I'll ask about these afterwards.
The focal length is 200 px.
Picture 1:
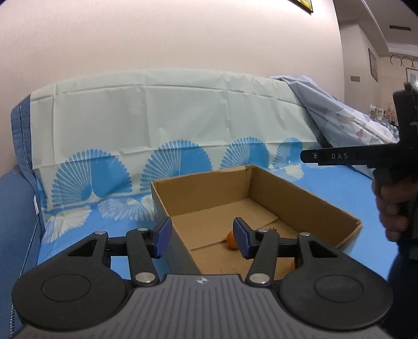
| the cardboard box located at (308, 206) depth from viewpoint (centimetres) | 37 |
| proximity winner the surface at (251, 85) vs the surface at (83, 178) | surface at (83, 178) |
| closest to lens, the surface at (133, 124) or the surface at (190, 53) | surface at (133, 124) |
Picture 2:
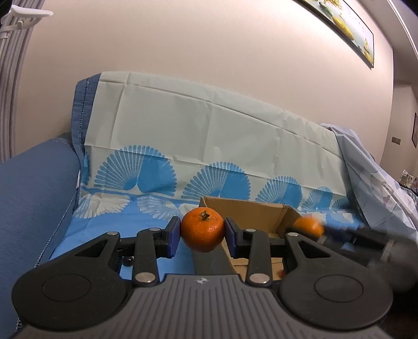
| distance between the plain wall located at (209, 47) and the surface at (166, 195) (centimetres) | 65 |
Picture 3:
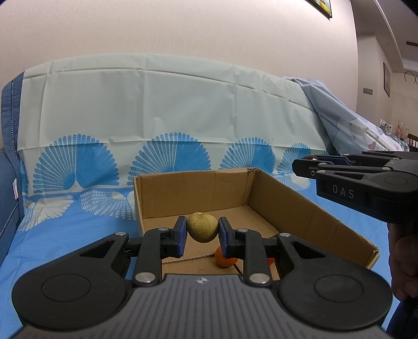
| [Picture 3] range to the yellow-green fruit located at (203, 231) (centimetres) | 14 |
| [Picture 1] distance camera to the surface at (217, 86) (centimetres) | 70 |
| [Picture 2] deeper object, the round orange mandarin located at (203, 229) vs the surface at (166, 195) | surface at (166, 195) |
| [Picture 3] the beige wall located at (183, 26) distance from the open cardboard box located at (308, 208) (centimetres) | 79 |
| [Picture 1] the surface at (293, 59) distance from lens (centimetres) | 106 |
